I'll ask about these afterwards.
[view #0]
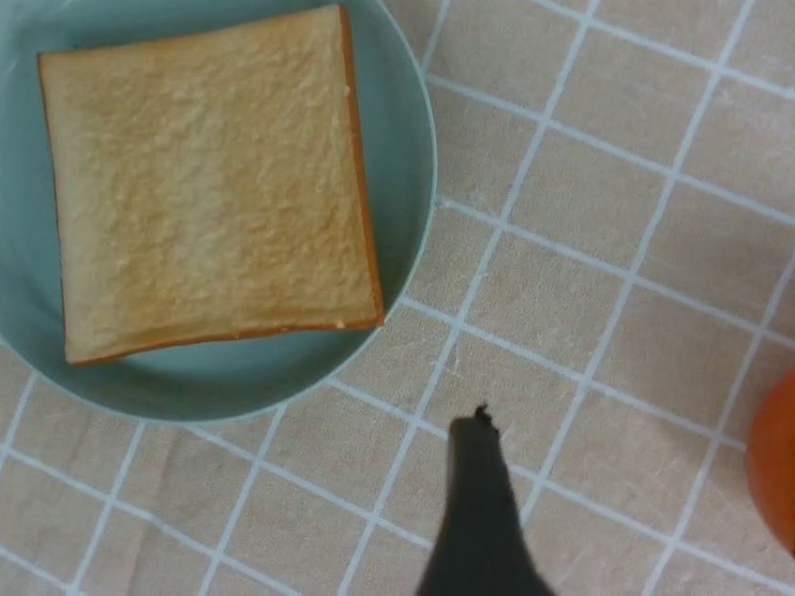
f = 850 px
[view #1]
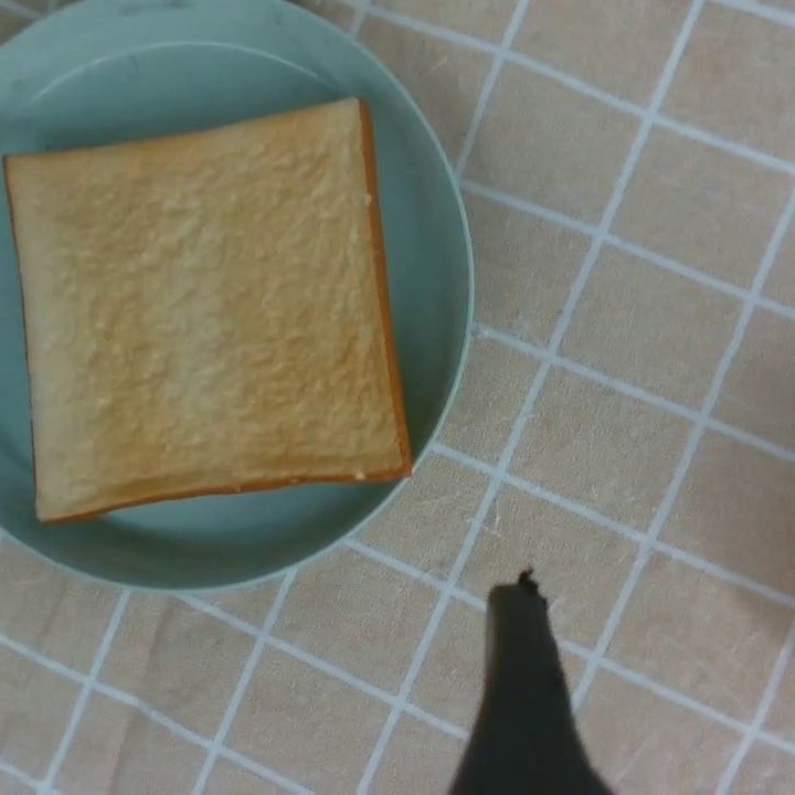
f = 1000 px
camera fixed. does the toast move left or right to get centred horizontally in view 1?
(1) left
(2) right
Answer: 2
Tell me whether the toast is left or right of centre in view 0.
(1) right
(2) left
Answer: 2
